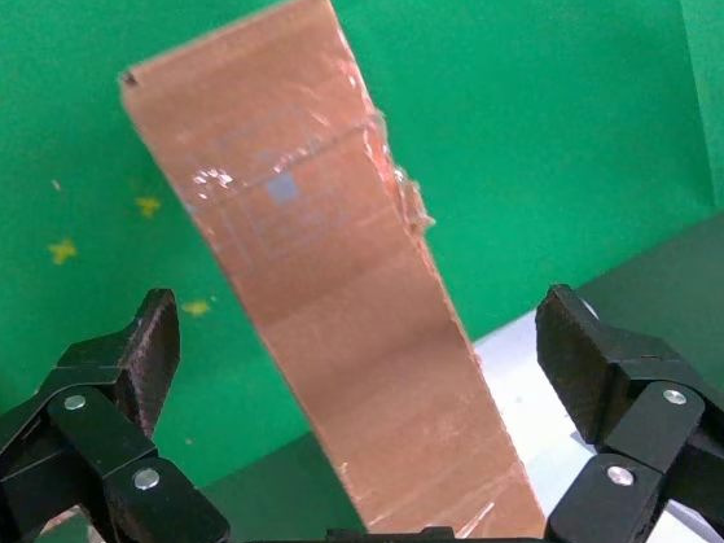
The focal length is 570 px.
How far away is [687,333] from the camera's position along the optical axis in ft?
1.796

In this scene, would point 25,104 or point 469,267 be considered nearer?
point 25,104

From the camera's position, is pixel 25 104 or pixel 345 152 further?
pixel 25 104

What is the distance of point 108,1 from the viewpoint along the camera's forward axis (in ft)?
0.963

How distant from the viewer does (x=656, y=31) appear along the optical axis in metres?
0.419

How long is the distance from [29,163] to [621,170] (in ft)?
1.340

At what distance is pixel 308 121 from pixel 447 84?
0.875 ft

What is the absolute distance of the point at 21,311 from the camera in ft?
1.067

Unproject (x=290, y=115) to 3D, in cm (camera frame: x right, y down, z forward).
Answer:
(-1.7, -3.6, 12.9)

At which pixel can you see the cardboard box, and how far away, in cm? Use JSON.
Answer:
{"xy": [342, 294], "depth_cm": 14.3}

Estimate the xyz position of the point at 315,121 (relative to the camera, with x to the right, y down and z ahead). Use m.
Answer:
(-0.011, -0.035, 0.131)

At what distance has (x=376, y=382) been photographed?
15.1cm

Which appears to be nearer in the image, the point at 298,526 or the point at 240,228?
the point at 240,228

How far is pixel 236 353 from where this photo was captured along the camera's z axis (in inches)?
14.99

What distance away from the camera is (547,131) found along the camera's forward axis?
41.1 cm

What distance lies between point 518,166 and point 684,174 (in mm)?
155

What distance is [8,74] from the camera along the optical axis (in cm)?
28.7

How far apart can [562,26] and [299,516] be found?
41.1cm
